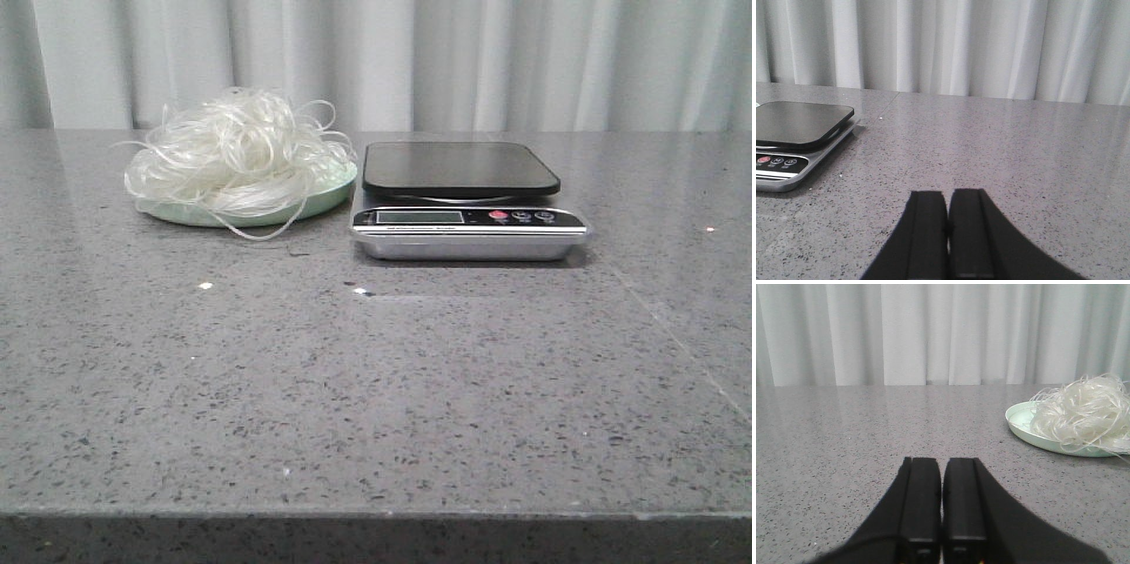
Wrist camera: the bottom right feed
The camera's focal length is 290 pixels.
measured depth of the plate at [1020, 417] ... 465 mm
distance the plate at [1020, 417] to the surface at [1039, 409] ... 84 mm
the surface at [1006, 444] camera range ... 391 mm
lens-to-surface at [1049, 496] distance ... 278 mm
